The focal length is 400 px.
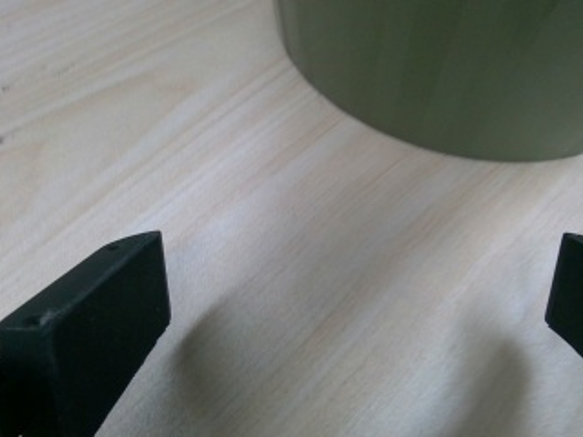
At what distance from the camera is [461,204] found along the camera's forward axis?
12.1 cm

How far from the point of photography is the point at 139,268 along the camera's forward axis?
0.076 m

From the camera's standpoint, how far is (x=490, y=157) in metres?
0.126

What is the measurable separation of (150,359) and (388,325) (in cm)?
6.2

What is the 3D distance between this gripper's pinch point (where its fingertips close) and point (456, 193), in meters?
0.039

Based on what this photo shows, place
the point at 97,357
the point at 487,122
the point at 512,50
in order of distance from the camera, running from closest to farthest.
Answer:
the point at 97,357
the point at 512,50
the point at 487,122

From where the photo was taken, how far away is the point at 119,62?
0.157 metres

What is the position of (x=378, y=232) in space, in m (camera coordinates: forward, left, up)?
(0.118, -0.026, -0.004)

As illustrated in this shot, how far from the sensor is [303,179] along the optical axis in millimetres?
128

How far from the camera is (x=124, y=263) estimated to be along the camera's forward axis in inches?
2.84

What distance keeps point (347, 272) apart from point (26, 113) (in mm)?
125

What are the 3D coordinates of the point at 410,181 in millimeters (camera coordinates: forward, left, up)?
(126, -39, 12)

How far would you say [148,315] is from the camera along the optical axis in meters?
0.079

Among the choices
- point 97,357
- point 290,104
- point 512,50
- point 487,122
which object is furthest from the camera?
point 290,104

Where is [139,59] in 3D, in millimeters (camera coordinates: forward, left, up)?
(158, 59, 62)

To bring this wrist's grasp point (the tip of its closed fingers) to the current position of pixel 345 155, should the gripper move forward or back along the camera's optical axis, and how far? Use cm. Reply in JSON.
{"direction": "forward", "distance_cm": 2.0}

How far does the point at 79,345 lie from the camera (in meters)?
0.061

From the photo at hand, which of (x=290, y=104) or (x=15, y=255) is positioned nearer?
(x=15, y=255)

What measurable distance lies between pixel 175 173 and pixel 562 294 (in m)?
0.112

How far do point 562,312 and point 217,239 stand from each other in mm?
89

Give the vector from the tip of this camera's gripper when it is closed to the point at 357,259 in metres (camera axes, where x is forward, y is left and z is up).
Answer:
(0.002, 0.000, -0.005)

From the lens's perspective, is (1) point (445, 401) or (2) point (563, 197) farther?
(2) point (563, 197)

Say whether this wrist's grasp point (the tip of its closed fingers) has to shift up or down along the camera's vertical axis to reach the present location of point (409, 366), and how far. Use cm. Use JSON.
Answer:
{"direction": "down", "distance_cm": 3.2}

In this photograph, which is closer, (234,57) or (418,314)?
(418,314)

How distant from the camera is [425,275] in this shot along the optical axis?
11.1cm

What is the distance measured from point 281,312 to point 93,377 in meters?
0.052

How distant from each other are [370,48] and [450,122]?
1.31 inches
